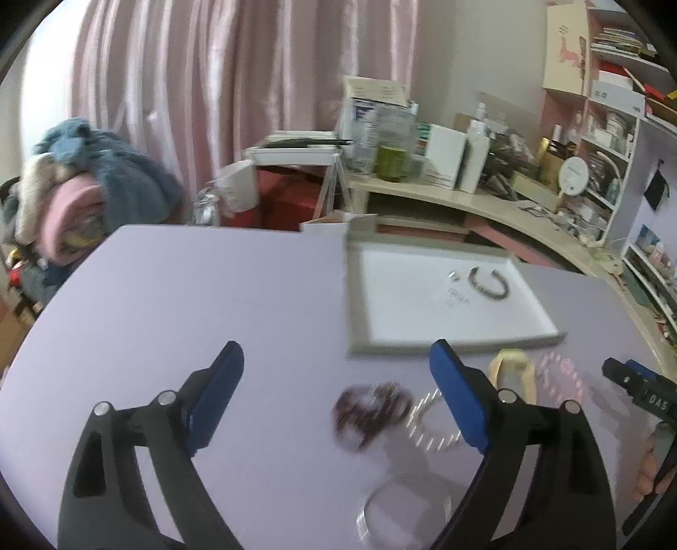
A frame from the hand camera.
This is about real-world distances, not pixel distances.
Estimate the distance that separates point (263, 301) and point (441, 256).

Measured point to point, point (263, 301) and point (441, 256) are 27.2 cm apart.

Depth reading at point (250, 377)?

Point (250, 377) sits 21.0 cm from the camera.

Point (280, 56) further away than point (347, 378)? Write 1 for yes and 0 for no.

1

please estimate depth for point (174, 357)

Point (174, 357) appears at a camera distance of 21.1 cm.

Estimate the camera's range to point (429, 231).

In this image, the depth of point (429, 231) is roughly 74.2 cm.

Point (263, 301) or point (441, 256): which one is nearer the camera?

Of the two, point (263, 301) and point (441, 256), the one nearest the camera is point (263, 301).

